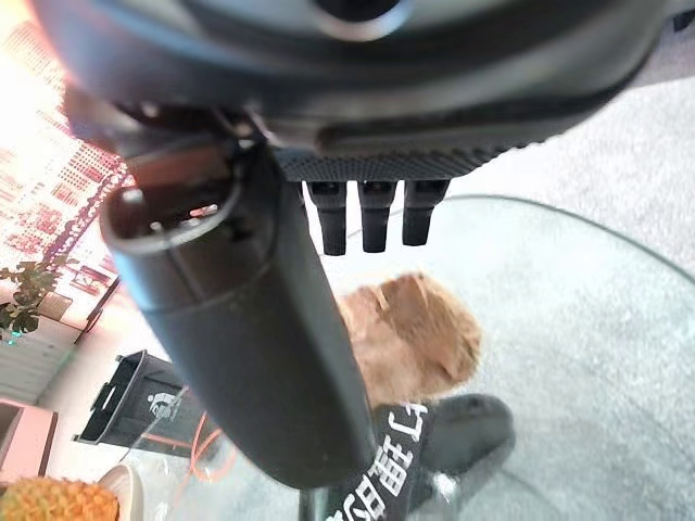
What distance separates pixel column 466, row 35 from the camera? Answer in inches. 1.7 in
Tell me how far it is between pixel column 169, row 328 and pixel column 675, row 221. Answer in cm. 72.7 cm
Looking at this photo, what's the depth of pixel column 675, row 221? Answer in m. 0.518 m
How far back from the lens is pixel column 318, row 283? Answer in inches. 2.9 in
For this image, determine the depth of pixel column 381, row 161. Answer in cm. 7.6 cm
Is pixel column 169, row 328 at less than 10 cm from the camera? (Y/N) Y
